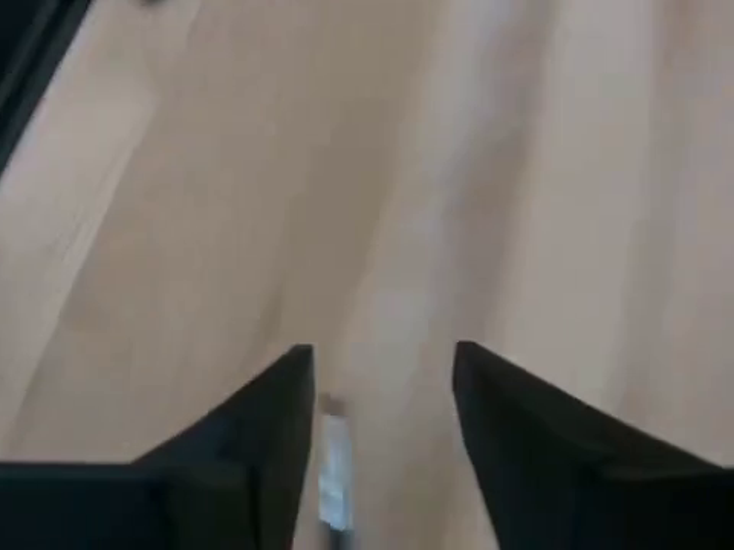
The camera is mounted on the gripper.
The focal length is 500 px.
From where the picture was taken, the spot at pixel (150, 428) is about 152 mm away.
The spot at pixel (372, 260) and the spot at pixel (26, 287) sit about 120 mm from each other.
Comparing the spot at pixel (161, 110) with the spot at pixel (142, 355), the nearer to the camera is the spot at pixel (142, 355).
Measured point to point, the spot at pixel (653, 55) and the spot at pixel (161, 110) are 188 mm apart.
